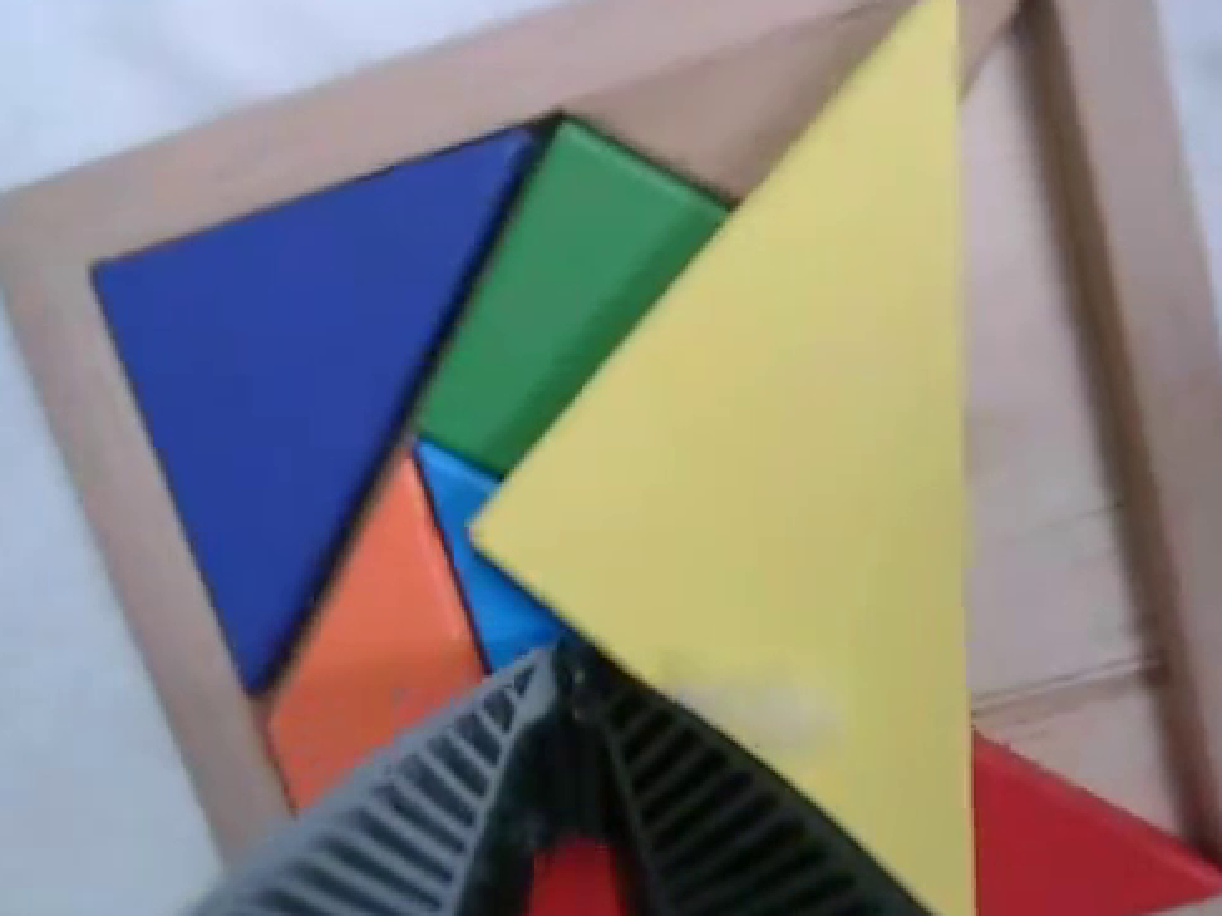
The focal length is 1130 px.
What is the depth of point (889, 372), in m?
0.122
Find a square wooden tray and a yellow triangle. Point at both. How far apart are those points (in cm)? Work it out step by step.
Square wooden tray: at (1127, 663), depth ≈ 13.3 cm
Yellow triangle: at (738, 513), depth ≈ 12.5 cm
Offset across the image ≈ 4.9 cm
Depth offset = 13.3 - 12.5 = 0.8 cm
Distance = √(offset across the image² + depth offset²) = √(4.9² + 0.8²) = 5.0 cm
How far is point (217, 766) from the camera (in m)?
0.137
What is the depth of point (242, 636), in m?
0.133
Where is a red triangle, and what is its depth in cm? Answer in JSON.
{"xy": [1067, 864], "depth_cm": 13.4}
